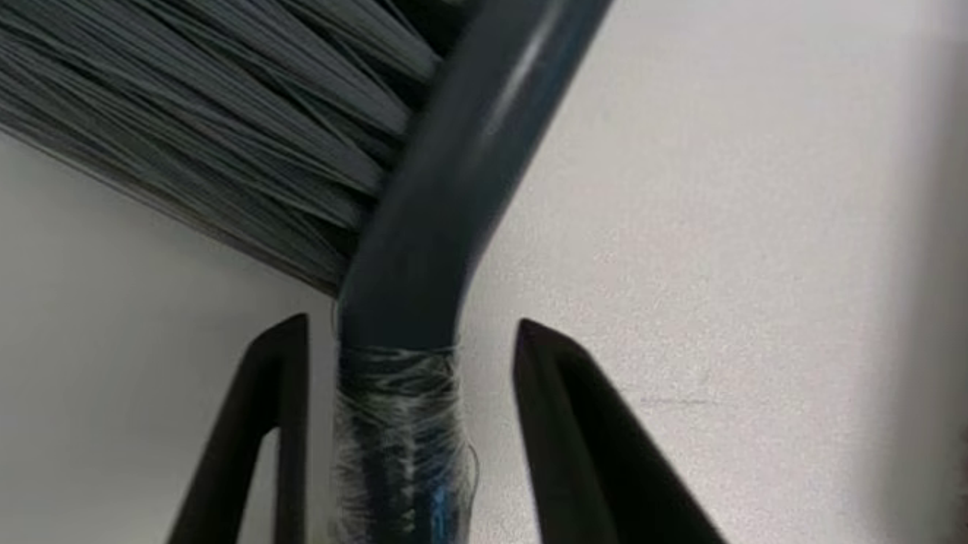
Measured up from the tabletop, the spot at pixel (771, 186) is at 0 millimeters.
